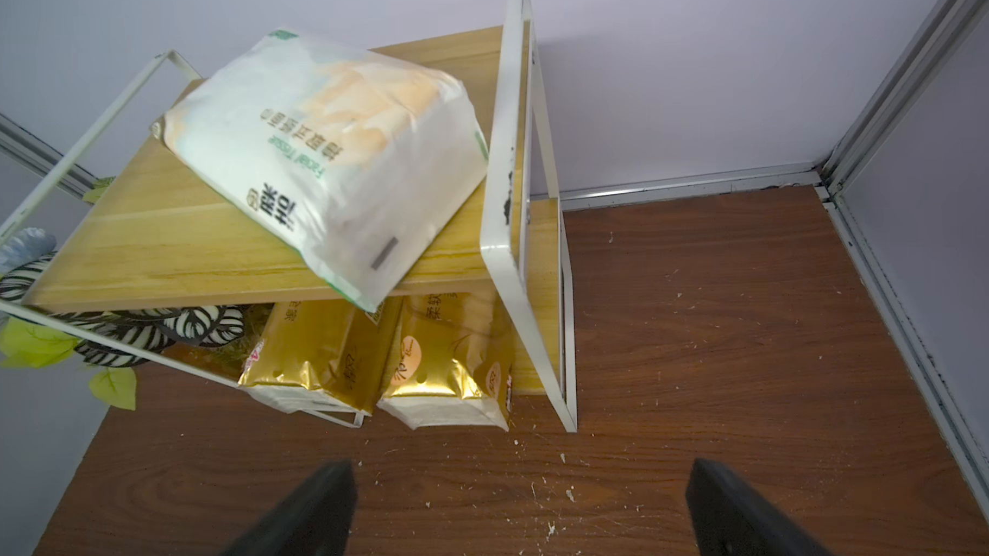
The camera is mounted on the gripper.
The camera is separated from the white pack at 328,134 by 124 millimeters.
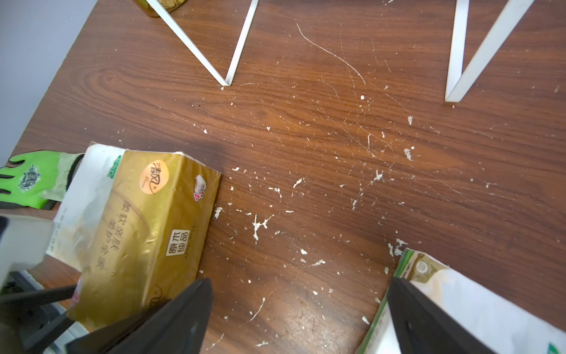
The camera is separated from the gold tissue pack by 183 millimeters.
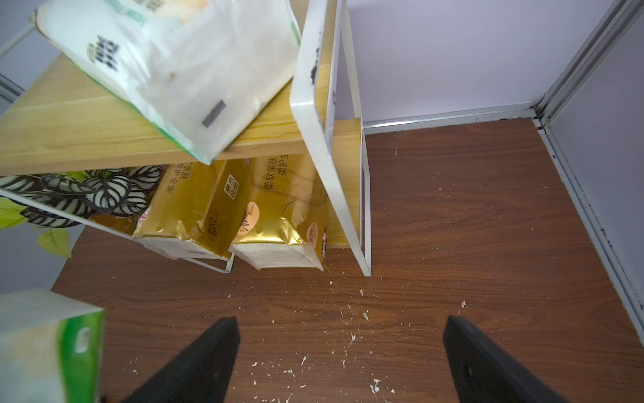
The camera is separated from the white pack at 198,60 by 94 millimeters.
